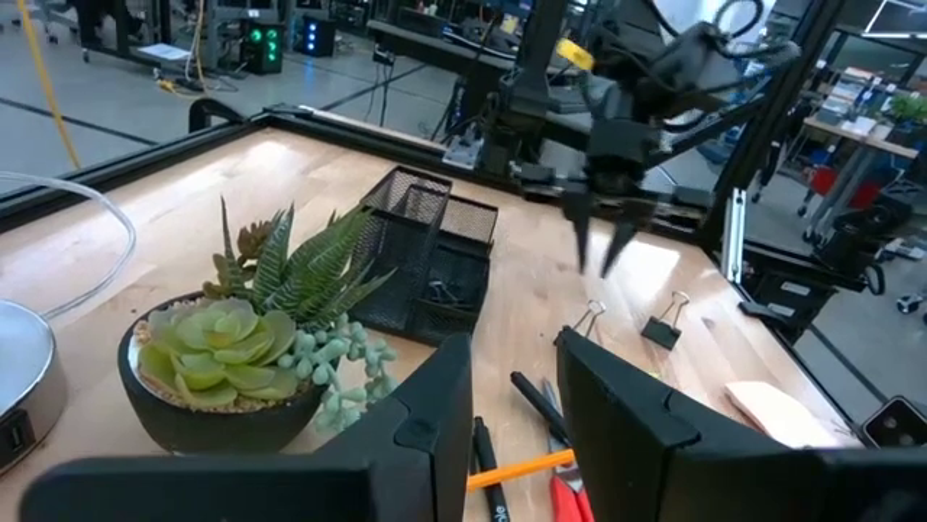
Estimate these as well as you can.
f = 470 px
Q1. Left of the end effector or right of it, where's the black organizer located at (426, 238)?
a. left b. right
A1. a. left

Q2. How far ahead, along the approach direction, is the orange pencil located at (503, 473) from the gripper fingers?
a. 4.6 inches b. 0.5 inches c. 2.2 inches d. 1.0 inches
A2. a. 4.6 inches

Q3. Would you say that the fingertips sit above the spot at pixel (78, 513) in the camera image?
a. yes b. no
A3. a. yes

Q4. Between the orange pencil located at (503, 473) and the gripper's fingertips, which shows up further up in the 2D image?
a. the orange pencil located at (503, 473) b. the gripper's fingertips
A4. b. the gripper's fingertips

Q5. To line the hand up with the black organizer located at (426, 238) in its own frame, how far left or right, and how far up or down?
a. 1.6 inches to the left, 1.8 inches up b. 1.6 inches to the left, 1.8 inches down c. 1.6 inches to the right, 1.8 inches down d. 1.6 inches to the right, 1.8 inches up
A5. b. 1.6 inches to the left, 1.8 inches down

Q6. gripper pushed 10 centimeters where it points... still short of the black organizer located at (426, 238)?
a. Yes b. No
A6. a. Yes

